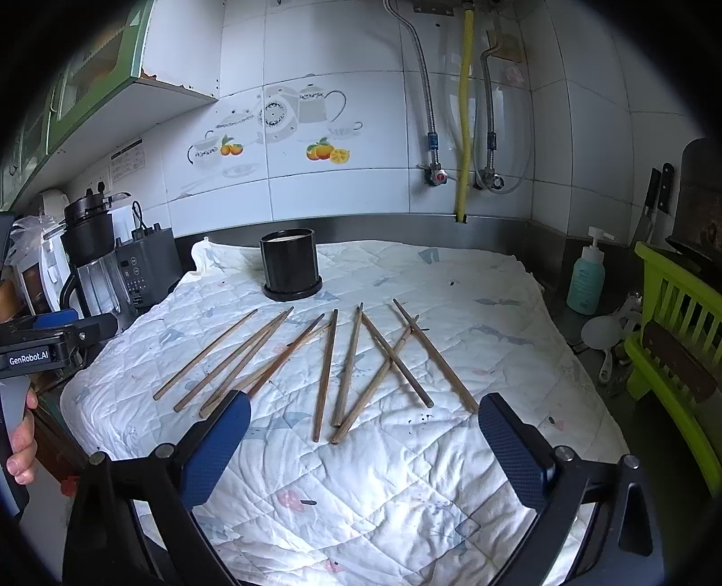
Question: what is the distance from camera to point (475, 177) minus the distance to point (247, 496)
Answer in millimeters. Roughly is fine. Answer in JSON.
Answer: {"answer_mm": 378}

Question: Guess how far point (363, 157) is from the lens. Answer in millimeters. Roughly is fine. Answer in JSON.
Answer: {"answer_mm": 563}

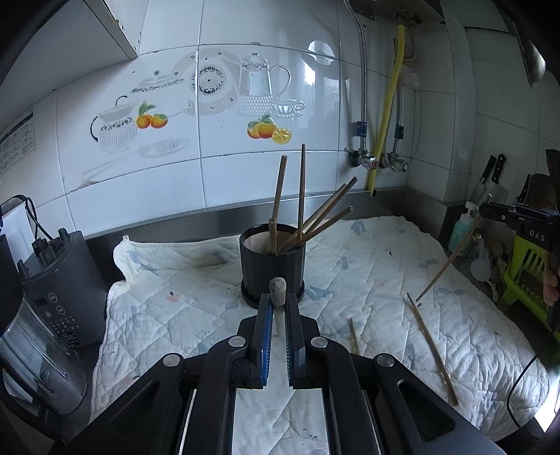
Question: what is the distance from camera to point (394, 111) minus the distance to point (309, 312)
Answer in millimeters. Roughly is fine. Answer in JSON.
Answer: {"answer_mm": 122}

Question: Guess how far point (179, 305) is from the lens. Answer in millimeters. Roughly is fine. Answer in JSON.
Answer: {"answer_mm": 343}

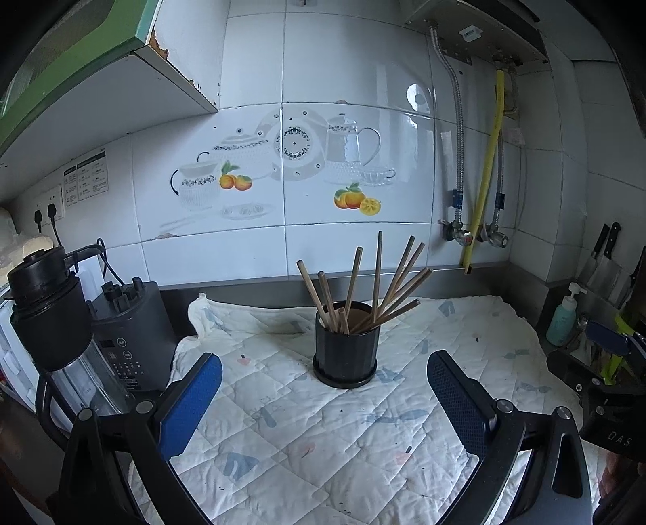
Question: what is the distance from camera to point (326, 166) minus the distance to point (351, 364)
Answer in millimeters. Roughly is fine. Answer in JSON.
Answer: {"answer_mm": 82}

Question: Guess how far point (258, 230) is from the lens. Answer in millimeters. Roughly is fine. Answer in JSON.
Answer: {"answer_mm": 479}

